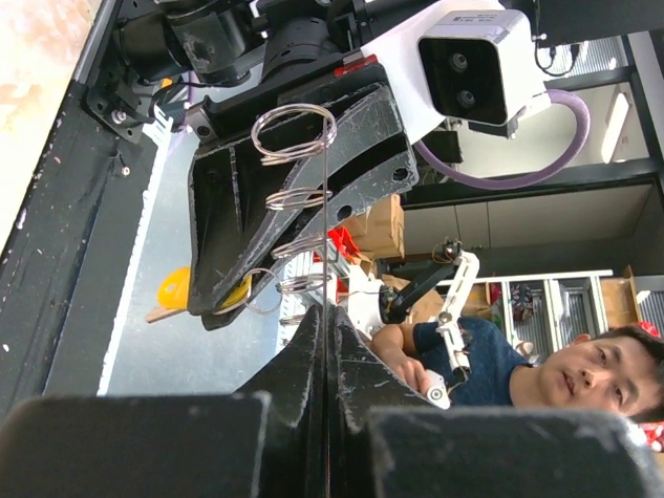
The front-to-back separation from point [257, 354] back to point [598, 291] is two hundred eighty-five centimetres.
Comparing point [614, 100] and point [1, 373], the smaller distance from the camera belongs to point [1, 373].
The direct distance between point [614, 100] and point [257, 354] works out to four hundred seventy-three centimetres.
From the camera's viewpoint, the closer of point [238, 36] and point [363, 322] is point [238, 36].
The depth at point [632, 106] is four hundred ten centimetres.
The distance from point [598, 291] to point [363, 322] is three hundred eighteen centimetres.
